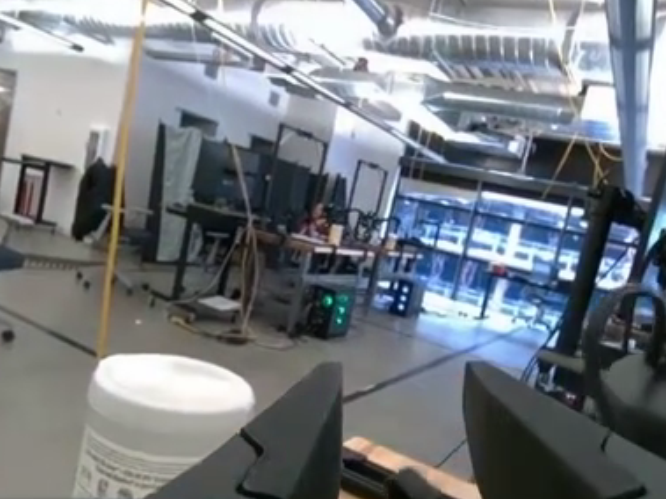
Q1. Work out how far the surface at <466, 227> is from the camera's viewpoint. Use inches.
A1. 227.1 inches

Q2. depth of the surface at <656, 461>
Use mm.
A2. 65 millimeters

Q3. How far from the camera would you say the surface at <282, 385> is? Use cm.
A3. 356.1 centimeters

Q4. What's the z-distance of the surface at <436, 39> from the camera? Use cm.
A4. 457.2 centimeters

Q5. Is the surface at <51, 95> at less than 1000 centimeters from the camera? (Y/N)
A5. Y

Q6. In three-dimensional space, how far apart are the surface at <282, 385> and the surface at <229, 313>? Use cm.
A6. 128.3 centimeters

